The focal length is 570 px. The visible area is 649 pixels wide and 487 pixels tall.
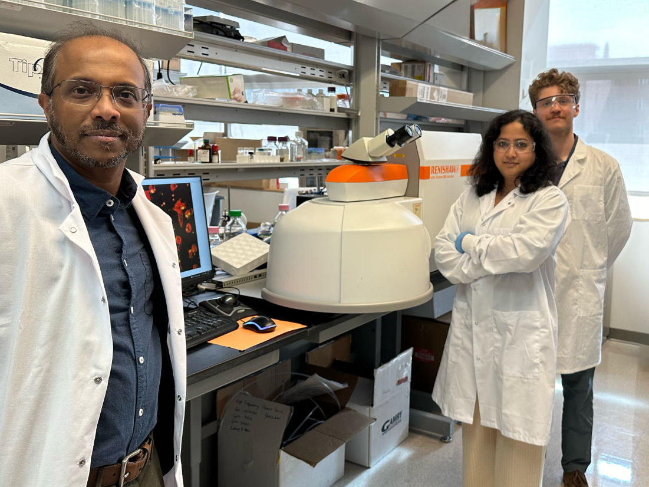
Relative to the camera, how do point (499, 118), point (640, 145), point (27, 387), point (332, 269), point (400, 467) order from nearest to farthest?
point (27, 387), point (332, 269), point (499, 118), point (400, 467), point (640, 145)

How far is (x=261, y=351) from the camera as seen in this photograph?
152 cm

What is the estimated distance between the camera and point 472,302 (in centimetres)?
197

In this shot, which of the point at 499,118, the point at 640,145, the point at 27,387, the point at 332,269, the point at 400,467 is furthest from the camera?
the point at 640,145

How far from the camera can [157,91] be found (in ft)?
7.56

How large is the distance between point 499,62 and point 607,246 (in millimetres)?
2174

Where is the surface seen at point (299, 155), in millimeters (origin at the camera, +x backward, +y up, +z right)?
(-3211, 496, -139)

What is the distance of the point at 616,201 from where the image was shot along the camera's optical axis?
7.60ft

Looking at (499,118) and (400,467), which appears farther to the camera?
(400,467)

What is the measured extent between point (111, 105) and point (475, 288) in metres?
1.38

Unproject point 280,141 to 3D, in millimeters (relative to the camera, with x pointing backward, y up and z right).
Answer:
(-3117, 558, -241)

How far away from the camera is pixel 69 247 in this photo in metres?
0.92

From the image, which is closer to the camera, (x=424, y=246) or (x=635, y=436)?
(x=424, y=246)

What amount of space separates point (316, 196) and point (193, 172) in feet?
3.00

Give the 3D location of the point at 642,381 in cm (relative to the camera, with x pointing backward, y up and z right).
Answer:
(-348, -84, 194)

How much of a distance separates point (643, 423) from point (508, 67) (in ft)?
8.66

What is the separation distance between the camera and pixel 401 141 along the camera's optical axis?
1841 mm

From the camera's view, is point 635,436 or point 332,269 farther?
point 635,436

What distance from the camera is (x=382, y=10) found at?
281cm

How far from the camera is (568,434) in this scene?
2348 mm

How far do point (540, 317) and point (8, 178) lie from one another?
5.21 feet

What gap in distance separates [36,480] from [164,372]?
331mm

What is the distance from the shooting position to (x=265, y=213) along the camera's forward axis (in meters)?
4.15
